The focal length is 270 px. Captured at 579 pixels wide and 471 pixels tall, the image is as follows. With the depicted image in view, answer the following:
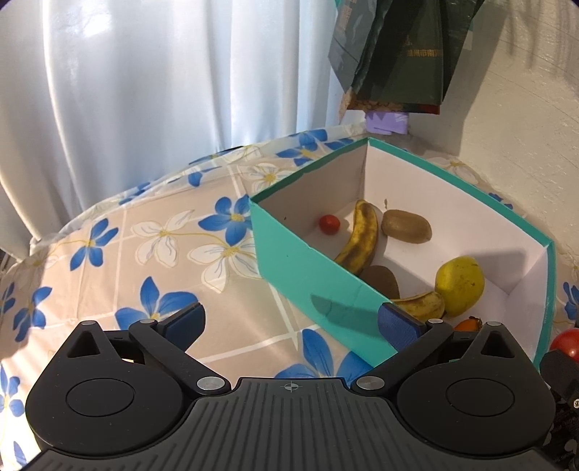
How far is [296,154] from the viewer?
50.8 cm

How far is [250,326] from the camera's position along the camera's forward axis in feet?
0.896

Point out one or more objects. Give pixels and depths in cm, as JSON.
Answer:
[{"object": "white curtain", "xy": [163, 73], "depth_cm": 38.0}, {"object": "yellow-green pear", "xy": [460, 284], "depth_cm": 24.3}, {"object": "orange fruit", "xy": [469, 322], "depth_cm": 22.6}, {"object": "flowered table", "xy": [127, 254], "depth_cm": 34.2}, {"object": "small red tomato", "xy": [328, 224], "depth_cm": 35.2}, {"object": "teal box", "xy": [308, 275], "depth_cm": 23.1}]

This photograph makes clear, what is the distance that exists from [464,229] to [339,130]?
0.368m

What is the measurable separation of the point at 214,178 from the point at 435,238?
36.3 centimetres

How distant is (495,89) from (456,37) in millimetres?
181

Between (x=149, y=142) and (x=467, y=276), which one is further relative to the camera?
(x=149, y=142)

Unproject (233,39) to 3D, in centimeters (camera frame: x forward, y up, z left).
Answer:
(39.7, 37.3, 10.6)

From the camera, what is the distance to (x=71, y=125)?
12.50 inches

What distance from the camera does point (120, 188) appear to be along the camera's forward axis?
1.546 ft

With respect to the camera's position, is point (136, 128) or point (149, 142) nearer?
point (136, 128)

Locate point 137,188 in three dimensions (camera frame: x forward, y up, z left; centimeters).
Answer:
(46.8, 10.1, 30.1)

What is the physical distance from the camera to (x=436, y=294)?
0.719ft

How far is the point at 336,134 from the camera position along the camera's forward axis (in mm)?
558

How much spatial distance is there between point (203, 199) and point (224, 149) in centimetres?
19.6

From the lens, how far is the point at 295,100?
545mm

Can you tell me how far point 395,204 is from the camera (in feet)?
1.219
